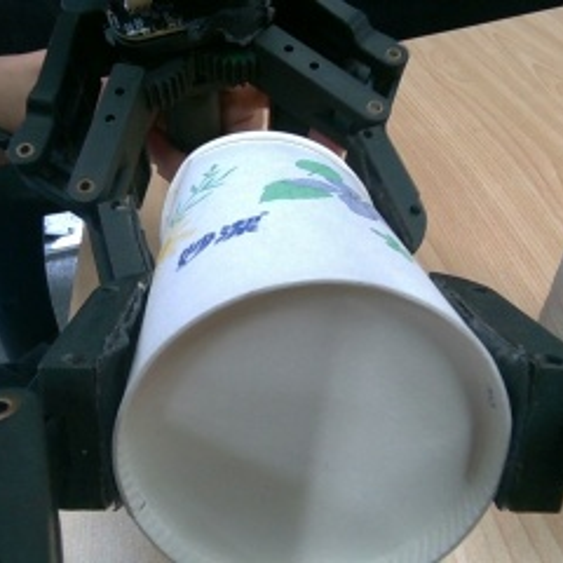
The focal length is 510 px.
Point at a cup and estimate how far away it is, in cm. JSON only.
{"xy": [310, 439], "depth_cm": 7.3}
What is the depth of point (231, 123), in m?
0.200
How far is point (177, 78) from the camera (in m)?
0.160
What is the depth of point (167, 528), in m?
0.075
